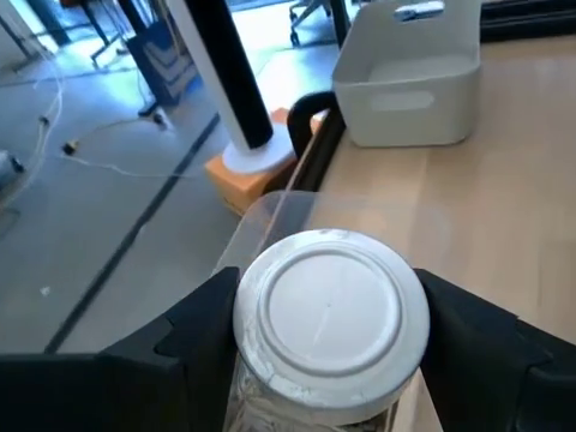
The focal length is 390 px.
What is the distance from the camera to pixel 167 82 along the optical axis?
2.671 meters

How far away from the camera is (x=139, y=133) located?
8.210 ft

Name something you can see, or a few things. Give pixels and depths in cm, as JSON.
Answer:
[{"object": "white-lidded jar", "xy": [330, 315], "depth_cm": 8.6}]

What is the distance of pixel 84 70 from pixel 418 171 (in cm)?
409.3

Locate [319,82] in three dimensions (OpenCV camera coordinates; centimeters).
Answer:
(18.9, -80.3, 234.5)

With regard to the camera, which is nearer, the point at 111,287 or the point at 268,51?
the point at 111,287

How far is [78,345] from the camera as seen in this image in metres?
1.436

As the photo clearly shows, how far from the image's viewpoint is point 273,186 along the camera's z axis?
1402 mm

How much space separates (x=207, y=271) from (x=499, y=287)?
1.329 metres

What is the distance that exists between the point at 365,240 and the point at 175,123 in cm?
253.9

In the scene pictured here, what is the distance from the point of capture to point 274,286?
92mm

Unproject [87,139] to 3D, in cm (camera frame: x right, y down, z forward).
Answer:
(-140.3, -53.1, 266.5)

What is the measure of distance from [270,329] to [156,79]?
288.8 cm

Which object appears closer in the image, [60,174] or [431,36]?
[431,36]

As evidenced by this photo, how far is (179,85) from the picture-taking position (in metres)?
2.752

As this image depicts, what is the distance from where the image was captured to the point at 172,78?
269.2cm

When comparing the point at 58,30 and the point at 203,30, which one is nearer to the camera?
the point at 203,30

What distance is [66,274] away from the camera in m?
1.736
